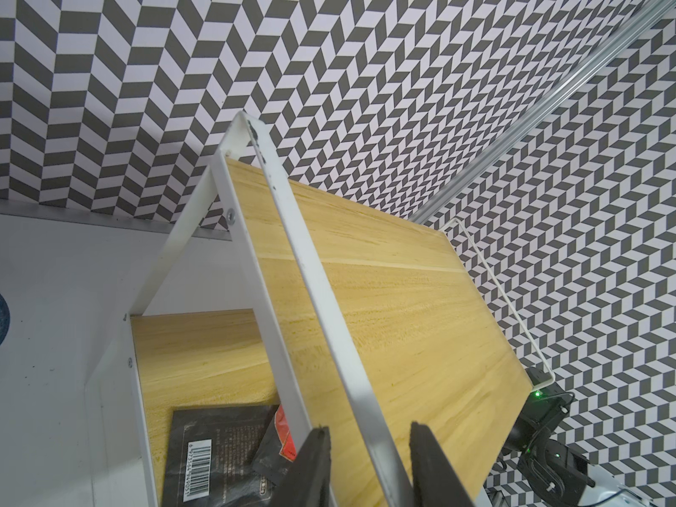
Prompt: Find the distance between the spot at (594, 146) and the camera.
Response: 24.4 in

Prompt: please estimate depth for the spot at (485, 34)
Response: 18.4 in

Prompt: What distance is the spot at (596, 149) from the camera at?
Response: 24.3 in

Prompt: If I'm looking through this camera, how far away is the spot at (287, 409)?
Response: 4.0 in

